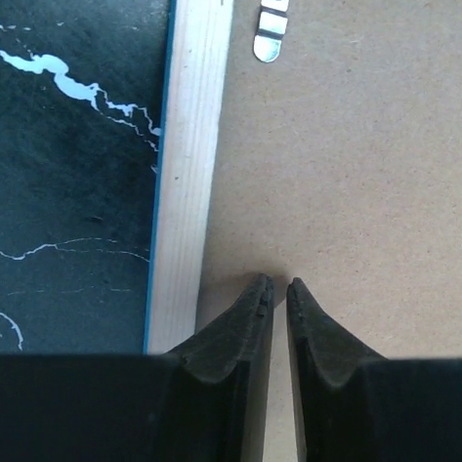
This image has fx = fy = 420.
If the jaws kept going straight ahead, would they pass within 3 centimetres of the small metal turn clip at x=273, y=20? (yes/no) No.
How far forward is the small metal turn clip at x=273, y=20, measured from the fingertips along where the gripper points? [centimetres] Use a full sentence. Counting only the direction the gripper points, the small metal turn clip at x=273, y=20 is ahead of the jaw tips by 4.2 centimetres.
